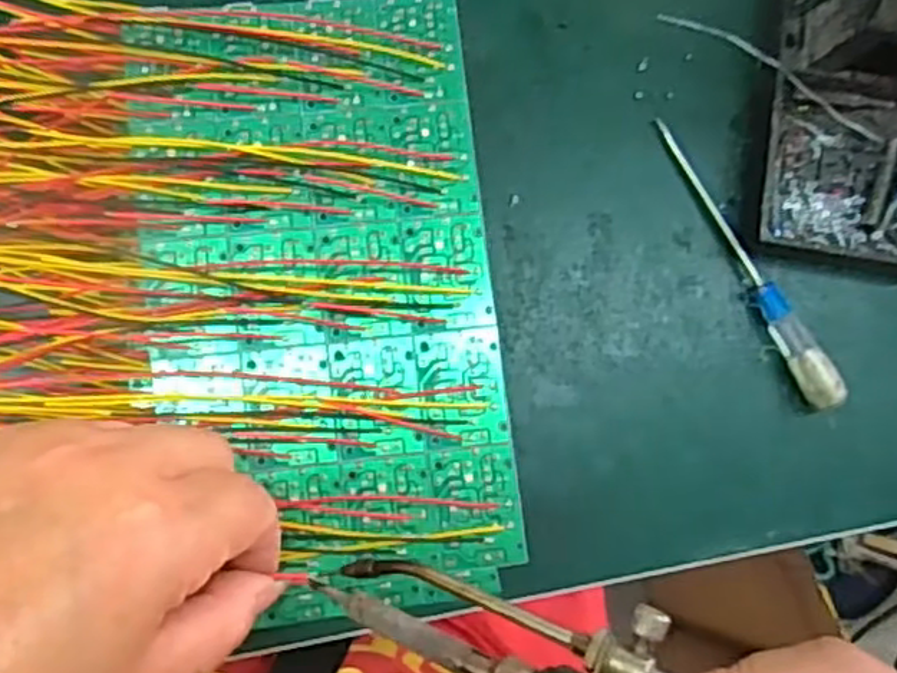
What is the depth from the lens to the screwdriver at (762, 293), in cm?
33.8
